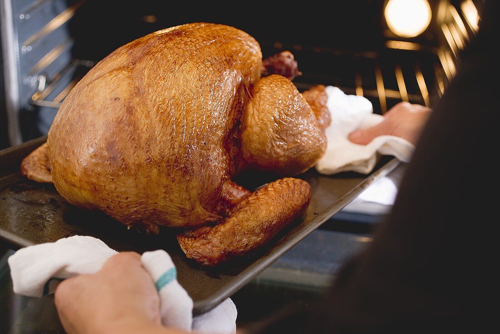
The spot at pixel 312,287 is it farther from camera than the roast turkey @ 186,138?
Yep.
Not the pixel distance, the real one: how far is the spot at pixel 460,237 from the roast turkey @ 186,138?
37 cm.
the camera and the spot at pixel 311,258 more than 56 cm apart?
Yep.
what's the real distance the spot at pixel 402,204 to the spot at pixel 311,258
49 cm.
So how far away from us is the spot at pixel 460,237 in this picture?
56 cm.
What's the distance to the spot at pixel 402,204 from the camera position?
57 cm.
